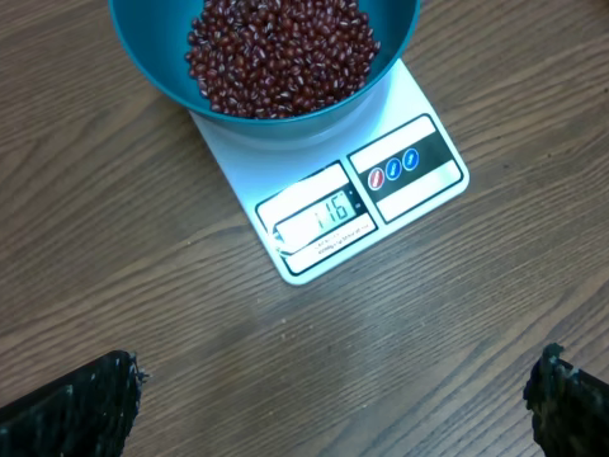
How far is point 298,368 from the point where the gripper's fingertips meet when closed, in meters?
0.201

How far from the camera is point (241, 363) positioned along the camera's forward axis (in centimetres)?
28.8

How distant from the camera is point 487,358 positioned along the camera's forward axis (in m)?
0.280

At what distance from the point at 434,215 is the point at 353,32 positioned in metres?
0.140

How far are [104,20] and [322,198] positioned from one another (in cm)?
23.1

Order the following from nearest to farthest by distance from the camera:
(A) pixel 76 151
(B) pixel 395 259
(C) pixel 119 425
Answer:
(C) pixel 119 425, (B) pixel 395 259, (A) pixel 76 151

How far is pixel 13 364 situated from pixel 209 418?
14.0cm

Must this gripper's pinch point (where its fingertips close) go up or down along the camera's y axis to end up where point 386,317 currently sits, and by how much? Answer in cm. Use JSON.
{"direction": "down", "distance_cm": 2.9}

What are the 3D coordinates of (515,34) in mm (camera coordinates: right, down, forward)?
(173, -159, 321)

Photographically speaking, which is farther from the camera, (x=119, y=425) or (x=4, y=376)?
(x=4, y=376)

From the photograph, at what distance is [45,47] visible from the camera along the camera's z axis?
340 mm

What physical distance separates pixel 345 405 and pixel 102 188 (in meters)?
0.235

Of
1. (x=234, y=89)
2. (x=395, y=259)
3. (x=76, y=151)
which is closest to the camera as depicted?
(x=234, y=89)

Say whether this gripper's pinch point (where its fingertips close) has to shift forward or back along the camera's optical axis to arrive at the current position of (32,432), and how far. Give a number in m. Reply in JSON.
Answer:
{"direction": "back", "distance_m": 0.026}

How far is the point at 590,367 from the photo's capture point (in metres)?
0.274

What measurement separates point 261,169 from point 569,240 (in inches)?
9.13

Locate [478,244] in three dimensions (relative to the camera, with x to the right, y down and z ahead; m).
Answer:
(0.129, 0.012, 0.294)

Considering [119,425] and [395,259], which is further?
[395,259]

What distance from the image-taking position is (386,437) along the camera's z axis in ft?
0.900

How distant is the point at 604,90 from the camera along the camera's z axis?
0.309 m

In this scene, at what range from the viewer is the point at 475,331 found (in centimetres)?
28.3

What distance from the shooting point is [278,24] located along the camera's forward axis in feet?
0.913

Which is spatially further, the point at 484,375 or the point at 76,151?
the point at 76,151

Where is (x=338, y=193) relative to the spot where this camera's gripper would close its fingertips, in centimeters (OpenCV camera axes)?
(1.6, -5.8, 19.2)

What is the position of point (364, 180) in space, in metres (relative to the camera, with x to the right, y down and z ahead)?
(0.043, -0.033, 0.287)

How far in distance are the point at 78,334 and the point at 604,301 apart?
14.84 inches

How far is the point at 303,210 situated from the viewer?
286mm
